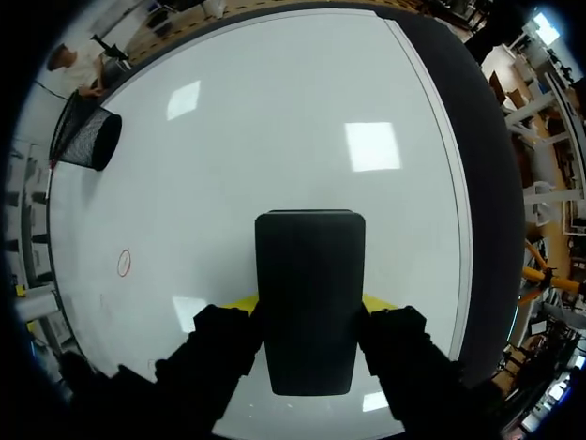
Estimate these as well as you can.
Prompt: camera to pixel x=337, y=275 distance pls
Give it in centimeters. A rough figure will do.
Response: The camera is 8 centimeters from pixel x=337, y=275.

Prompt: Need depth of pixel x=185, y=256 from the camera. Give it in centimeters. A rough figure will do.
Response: About 15 centimeters.

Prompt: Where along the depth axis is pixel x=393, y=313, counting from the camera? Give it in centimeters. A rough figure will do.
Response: Around 7 centimeters.

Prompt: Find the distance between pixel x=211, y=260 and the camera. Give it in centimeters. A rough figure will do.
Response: Estimated at 14 centimeters.

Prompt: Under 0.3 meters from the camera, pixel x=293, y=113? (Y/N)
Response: Y

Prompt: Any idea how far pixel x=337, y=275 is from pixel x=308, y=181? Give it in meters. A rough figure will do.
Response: About 0.08 meters apart.

